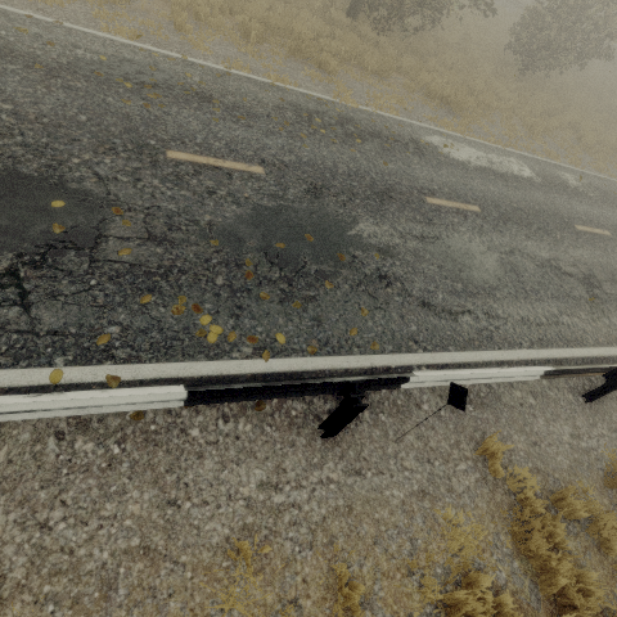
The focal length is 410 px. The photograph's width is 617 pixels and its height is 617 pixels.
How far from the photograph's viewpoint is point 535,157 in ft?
43.0

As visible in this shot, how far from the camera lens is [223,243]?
5.69 m

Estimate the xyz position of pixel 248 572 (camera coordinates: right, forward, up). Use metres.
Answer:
(-0.50, 3.55, -2.26)

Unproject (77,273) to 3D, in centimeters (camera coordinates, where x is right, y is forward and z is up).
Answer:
(-256, 467, 39)

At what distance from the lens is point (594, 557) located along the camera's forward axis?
511 centimetres

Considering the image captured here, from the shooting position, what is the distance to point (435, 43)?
16.7 metres

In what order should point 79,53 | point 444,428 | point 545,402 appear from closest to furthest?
1. point 444,428
2. point 545,402
3. point 79,53

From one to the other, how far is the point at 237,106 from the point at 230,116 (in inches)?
19.8

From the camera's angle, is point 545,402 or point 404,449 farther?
point 545,402

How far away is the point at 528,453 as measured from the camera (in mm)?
5742

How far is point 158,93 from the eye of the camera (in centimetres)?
731

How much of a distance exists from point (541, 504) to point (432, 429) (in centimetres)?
171

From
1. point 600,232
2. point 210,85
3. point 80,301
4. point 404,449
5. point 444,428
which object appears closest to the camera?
point 80,301

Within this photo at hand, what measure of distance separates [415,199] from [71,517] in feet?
24.5

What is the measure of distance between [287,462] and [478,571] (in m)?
2.35

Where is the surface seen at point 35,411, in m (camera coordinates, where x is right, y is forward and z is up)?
(-2.06, 3.20, -0.78)

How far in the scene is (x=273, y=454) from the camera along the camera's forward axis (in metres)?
4.46

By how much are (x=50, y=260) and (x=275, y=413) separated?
9.89 feet

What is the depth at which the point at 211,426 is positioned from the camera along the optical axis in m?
4.39

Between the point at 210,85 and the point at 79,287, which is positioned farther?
the point at 210,85

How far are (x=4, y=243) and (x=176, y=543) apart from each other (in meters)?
3.59

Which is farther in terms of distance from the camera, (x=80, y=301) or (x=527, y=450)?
(x=527, y=450)

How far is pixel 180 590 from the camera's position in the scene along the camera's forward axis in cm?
350
